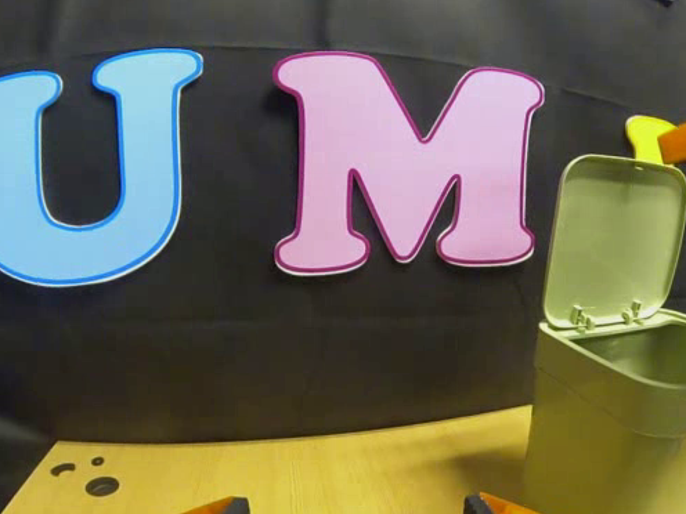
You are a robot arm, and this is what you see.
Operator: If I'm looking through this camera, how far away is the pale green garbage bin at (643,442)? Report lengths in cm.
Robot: about 24.2cm
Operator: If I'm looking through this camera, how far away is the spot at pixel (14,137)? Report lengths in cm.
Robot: about 41.3cm
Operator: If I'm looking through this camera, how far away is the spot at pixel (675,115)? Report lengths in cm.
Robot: about 61.2cm
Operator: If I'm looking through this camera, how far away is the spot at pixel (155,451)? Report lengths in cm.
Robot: about 57.9cm
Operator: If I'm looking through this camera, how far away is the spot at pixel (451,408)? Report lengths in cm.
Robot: about 63.9cm
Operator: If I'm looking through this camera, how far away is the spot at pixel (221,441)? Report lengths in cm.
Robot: about 59.9cm
